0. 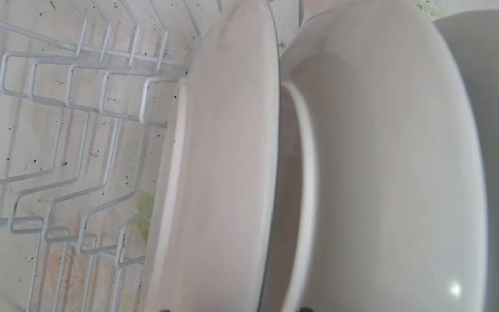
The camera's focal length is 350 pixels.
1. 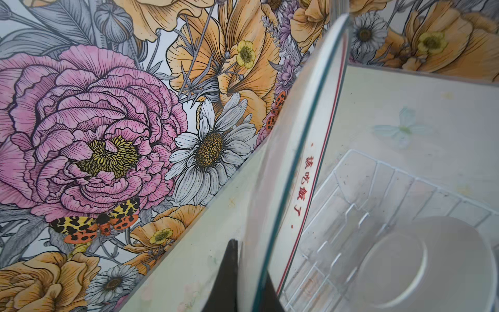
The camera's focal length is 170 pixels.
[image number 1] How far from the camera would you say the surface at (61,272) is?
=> 401 mm
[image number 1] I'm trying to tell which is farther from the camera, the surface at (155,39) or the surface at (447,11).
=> The surface at (447,11)
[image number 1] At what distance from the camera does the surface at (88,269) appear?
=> 434 mm
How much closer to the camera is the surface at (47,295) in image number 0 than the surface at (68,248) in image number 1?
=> 78 mm
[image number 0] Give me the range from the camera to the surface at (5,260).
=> 316 mm
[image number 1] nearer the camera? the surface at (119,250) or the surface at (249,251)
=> The surface at (249,251)
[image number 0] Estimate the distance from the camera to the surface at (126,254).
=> 293 mm
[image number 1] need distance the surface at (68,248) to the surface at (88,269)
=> 86 mm
